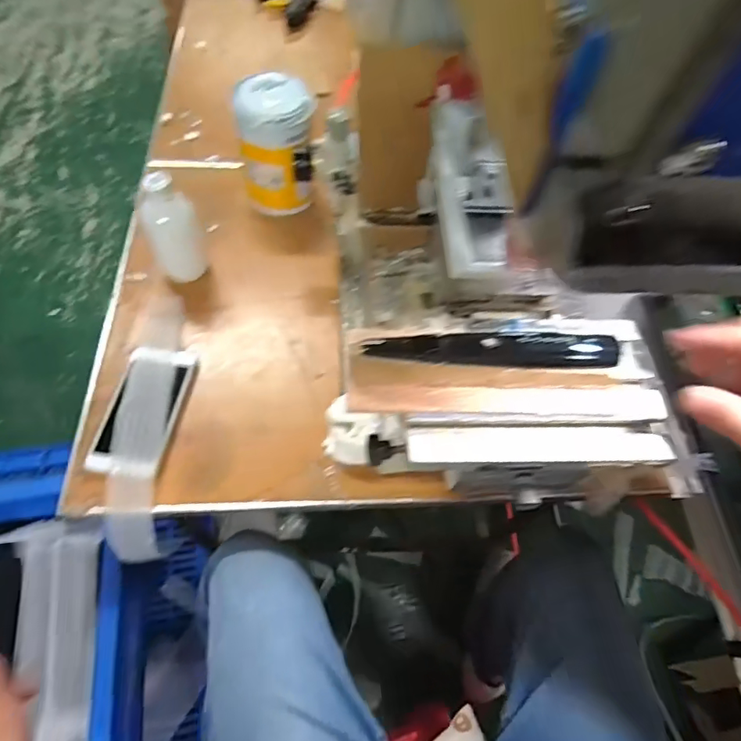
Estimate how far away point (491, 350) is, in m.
0.335
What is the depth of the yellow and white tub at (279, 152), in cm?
70.3
